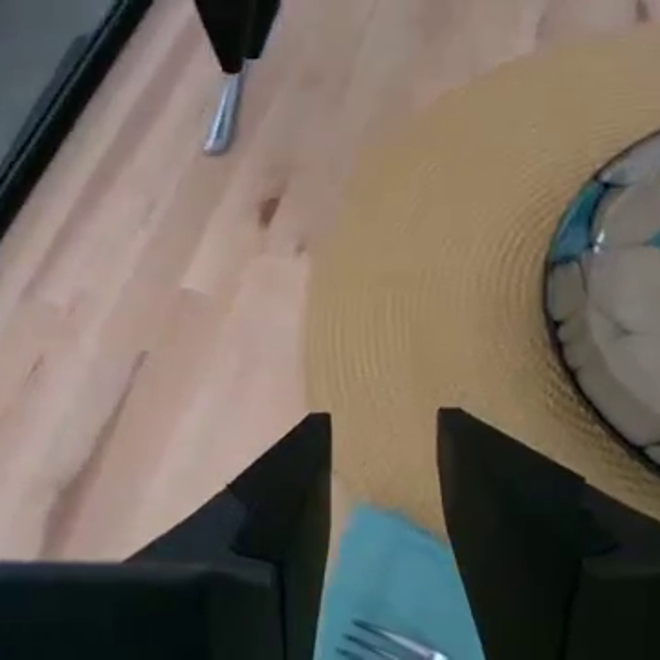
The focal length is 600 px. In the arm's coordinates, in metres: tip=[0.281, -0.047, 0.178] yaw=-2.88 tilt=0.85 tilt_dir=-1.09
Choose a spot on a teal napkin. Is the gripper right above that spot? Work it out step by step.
Teal napkin: pixel (395, 585)
Where the gripper would land: (454, 560)
Offset right in the image ≈ -0.026 m
Offset up in the image ≈ -0.011 m
Image right, in the arm's axes = (cos(yaw), sin(yaw)) = (cos(-2.88), sin(-2.88)) = (-0.966, -0.259)
Image up, in the arm's axes = (-sin(yaw), cos(yaw)) = (0.259, -0.966)
Move = offset right × image right + offset up × image up = -0.026 × (-0.966, -0.259) + (-0.011) × (0.259, -0.966) = (0.022, 0.017) m
Target = tip + move = (0.281, -0.047) + (0.022, 0.017) = (0.303, -0.030) m
Length of the move = √(0.022² + 0.017²) = 0.028 m
Lined up (within 0.02 m)? 0.028 ≥ 0.02, so no
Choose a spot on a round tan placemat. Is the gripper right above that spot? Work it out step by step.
Round tan placemat: pixel (428, 332)
Where the gripper would land: (454, 560)
Offset right in the image ≈ -0.003 m
Offset up in the image ≈ 0.119 m
Image right, in the arm's axes = (cos(yaw), sin(yaw)) = (cos(-2.88), sin(-2.88)) = (-0.966, -0.259)
Image up, in the arm's axes = (-sin(yaw), cos(yaw)) = (0.259, -0.966)
Move = offset right × image right + offset up × image up = -0.003 × (-0.966, -0.259) + 0.119 × (0.259, -0.966) = (0.034, -0.114) m
Target = tip + move = (0.281, -0.047) + (0.034, -0.114) = (0.315, -0.161) m
Length of the move = √(0.034² + (-0.114)²) = 0.119 m
Lined up (within 0.02 m)? 0.119 ≥ 0.02, so no
